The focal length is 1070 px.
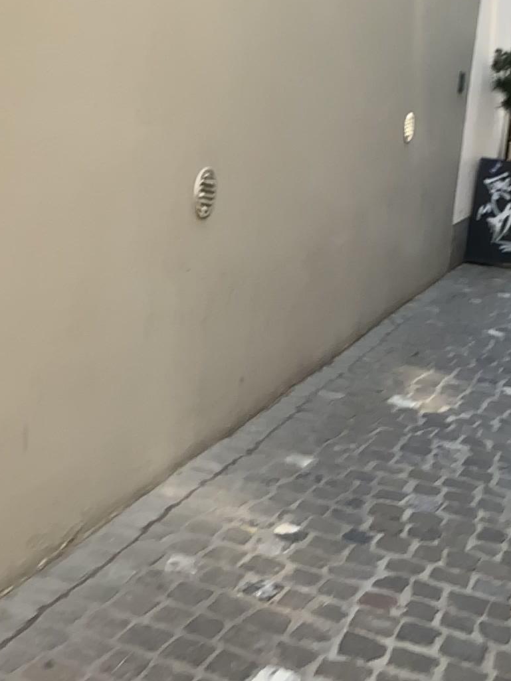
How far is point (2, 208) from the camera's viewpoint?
2.23 metres

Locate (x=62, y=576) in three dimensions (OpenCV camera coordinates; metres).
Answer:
(-0.45, 0.55, 2.57)

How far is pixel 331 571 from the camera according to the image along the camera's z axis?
2713mm

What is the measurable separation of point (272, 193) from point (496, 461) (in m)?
1.20

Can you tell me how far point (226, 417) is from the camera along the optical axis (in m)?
3.66

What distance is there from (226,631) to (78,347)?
0.76 m

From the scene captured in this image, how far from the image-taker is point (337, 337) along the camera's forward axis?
4.77 meters

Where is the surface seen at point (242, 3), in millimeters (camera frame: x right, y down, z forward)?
(-42, -1034, 3217)

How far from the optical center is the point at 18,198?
2.27m

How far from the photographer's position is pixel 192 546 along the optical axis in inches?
109

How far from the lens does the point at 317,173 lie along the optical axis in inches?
165

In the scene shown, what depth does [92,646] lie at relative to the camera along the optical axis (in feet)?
7.56

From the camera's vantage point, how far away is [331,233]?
14.8 feet

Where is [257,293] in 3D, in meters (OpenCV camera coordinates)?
(0.01, -0.17, 3.76)
